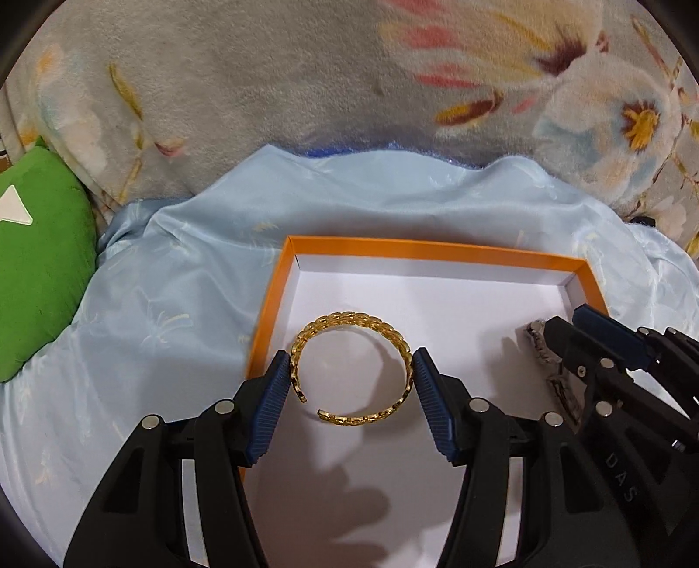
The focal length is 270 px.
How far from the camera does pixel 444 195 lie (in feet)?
0.521

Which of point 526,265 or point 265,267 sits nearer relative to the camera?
point 526,265

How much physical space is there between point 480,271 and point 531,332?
0.052m

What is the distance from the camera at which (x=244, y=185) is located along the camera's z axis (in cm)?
17.9

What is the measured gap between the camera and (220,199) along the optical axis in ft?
0.596

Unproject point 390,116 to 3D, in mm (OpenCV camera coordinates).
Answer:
(32, -129, 177)

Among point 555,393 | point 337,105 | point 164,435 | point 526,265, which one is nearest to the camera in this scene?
point 164,435

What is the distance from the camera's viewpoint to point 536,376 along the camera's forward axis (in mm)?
123

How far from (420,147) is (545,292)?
0.490 ft

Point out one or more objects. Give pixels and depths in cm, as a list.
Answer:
- light blue cloth (166,306): 16.2 cm
- floral blanket (271,88): 15.6 cm

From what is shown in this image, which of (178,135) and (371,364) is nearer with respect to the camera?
(371,364)

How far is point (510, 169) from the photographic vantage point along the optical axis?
0.538ft

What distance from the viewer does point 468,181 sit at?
6.54 inches

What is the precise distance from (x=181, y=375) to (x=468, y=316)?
18.1 cm

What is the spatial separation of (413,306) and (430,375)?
0.071 metres

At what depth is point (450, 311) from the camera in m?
0.153

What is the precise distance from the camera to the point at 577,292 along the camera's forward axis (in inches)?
5.55

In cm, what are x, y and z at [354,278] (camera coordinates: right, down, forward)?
(0.3, -0.3, 16.9)
